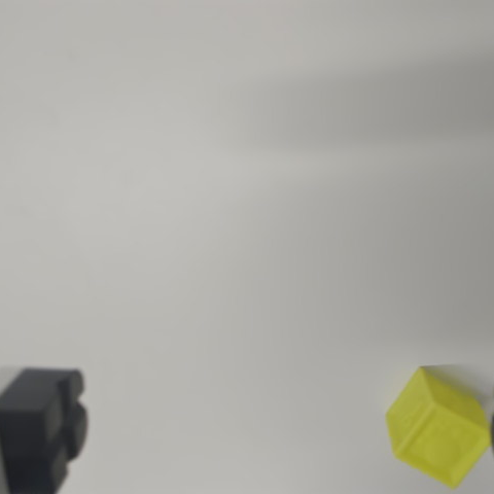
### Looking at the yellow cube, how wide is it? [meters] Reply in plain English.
Looks like 0.076 m.

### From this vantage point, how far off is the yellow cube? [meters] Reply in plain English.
Estimated at 0.381 m.

